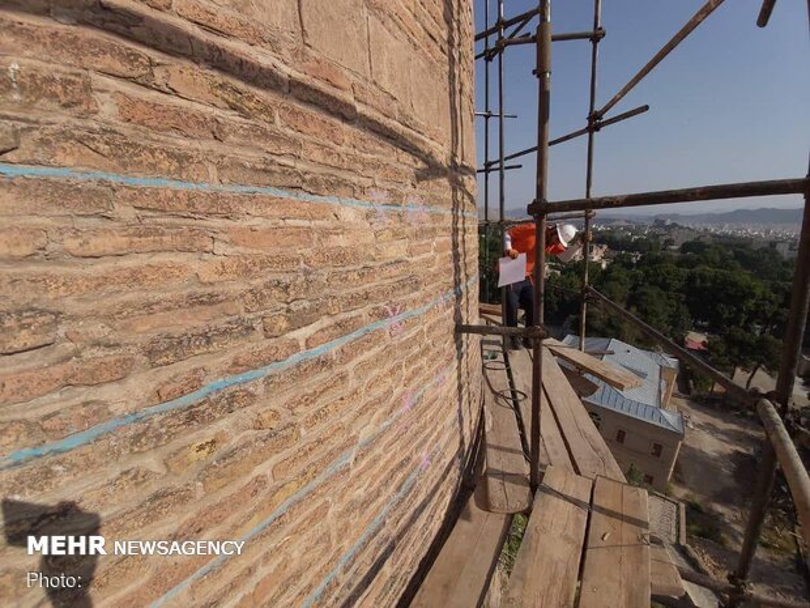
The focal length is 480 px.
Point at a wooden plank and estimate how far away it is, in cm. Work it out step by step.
Pixel: (503, 450)
Endpoints: (495, 370), (510, 511)
Apparent span = sqrt((510 - 495)^2 + (511 - 370)^2) = 142 px
Actual span: about 88.3 cm
Distance = focal length * actual span / apparent span = 480 * 88.3 / 142 = 298.5 cm
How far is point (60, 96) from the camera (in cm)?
183.9
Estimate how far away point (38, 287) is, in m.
1.831
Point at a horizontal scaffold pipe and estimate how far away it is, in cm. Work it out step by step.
Pixel: (677, 196)
Endpoints: (528, 209), (808, 183)
Apparent span = sqrt((808 - 528)^2 + (209 - 183)^2) = 281 px
Actual span: about 134.8 cm
Distance = focal length * actual span / apparent span = 480 * 134.8 / 281 = 230.3 cm
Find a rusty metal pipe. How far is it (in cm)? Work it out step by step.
Pixel: (781, 387)
Endpoints: (742, 583), (809, 187)
Apparent span = sqrt((809 - 742)^2 + (583 - 187)^2) = 402 px
Actual span: about 186.7 cm
Distance = focal length * actual span / apparent span = 480 * 186.7 / 402 = 222.9 cm
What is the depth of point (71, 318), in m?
1.859
